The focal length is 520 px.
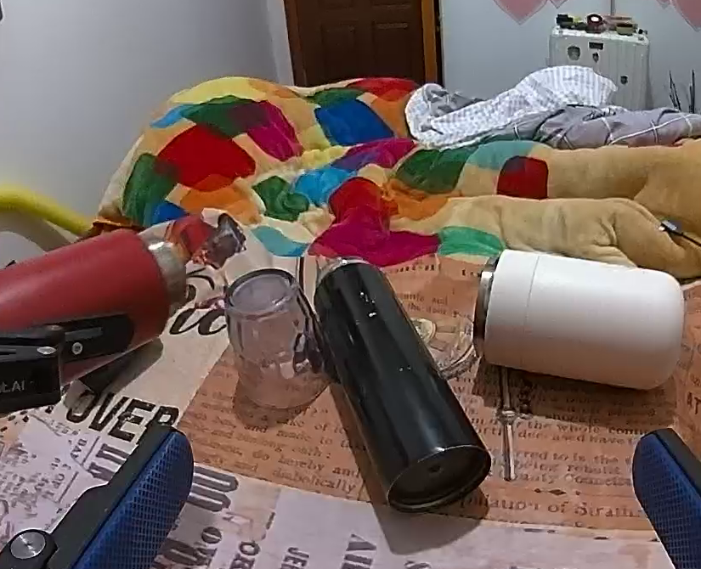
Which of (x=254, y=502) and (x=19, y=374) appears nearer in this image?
(x=19, y=374)

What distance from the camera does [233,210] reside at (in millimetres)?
791

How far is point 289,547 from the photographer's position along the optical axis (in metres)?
0.29

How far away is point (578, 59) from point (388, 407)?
5.657ft

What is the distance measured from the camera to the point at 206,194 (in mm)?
802

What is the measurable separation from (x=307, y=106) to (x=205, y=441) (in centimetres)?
85.0

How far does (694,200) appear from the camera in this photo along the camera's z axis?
1.861 ft

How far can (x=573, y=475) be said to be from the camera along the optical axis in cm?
29.5

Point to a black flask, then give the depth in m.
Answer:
[399, 389], 0.303 m

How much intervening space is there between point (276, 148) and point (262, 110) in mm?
111

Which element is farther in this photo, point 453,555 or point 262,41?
point 262,41

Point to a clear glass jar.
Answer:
[272, 338]

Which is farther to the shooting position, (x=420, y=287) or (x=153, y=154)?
(x=153, y=154)

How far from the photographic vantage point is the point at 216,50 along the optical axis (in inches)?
91.86

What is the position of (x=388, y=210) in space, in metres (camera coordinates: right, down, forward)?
(0.056, -0.111, 0.780)

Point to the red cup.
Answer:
(76, 283)

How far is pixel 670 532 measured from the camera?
8.5cm

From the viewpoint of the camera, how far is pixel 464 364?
15.37 inches

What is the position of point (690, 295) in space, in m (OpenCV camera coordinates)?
(0.387, 0.012, 0.512)

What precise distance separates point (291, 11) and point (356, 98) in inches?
78.81

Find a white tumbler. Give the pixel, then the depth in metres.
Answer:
(582,317), 0.311 metres
